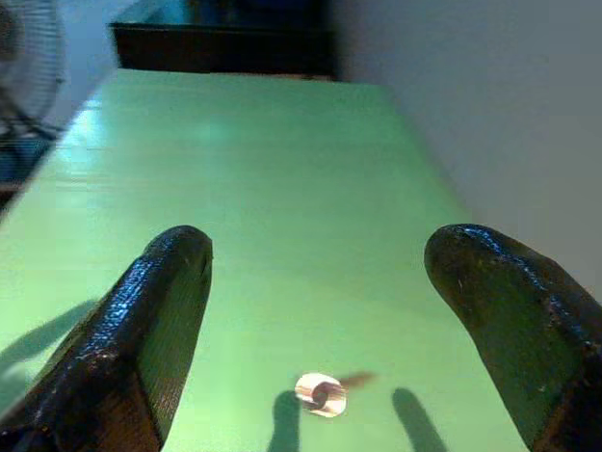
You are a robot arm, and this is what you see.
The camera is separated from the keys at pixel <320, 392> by 24 centimeters.
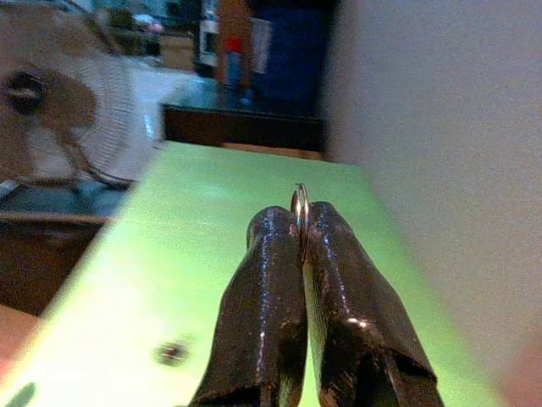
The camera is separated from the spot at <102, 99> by 83 centimeters.
